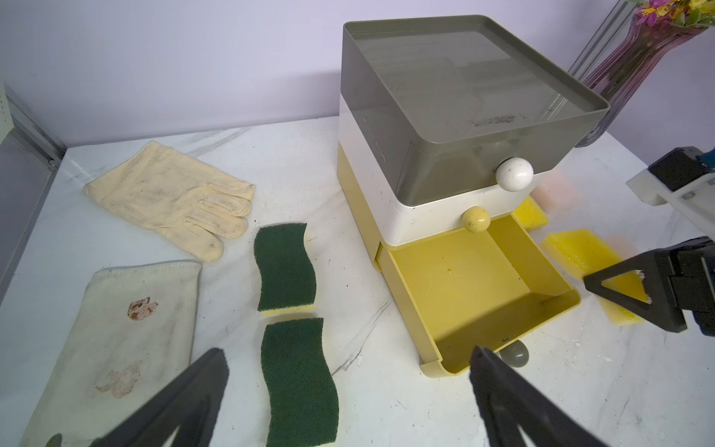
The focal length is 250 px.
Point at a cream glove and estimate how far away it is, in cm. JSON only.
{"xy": [172, 194], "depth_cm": 39.5}
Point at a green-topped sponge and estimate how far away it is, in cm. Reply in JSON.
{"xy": [279, 249], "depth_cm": 34.1}
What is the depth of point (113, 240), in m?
0.355
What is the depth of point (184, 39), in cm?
40.0
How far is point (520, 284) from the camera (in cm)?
36.4
